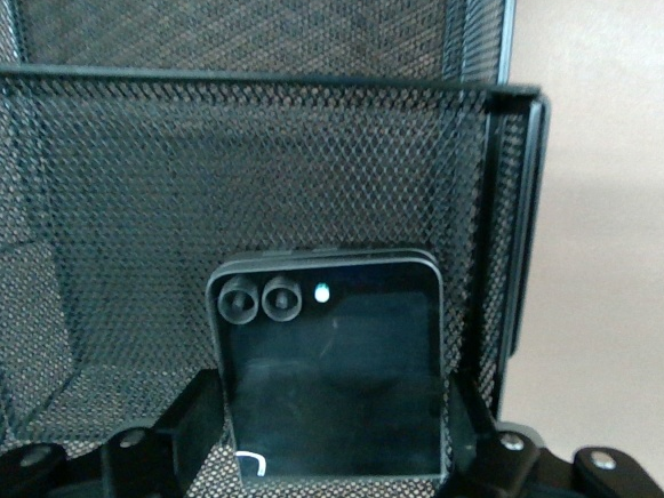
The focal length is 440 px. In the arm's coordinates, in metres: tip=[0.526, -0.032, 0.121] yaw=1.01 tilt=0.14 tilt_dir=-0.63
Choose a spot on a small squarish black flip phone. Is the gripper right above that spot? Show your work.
Small squarish black flip phone: at (329, 375)
Where the gripper would land: (339, 387)
Offset right in the picture ≈ -0.002 m
Offset up in the picture ≈ 0.018 m
Picture right, in the arm's axes = (cos(yaw), sin(yaw)) = (cos(1.01), sin(1.01)) = (0.532, 0.847)
Picture up, in the arm's axes = (-sin(yaw), cos(yaw)) = (-0.847, 0.532)
Move = offset right × picture right + offset up × picture up = -0.002 × (0.532, 0.847) + 0.018 × (-0.847, 0.532) = (-0.016, 0.008) m
New position = tip + move = (0.526, -0.032) + (-0.016, 0.008) = (0.510, -0.024) m
Length of the move = √((-0.016)² + 0.008²) = 0.018 m
Lined up (within 0.02 m)? 0.018 < 0.02, so yes
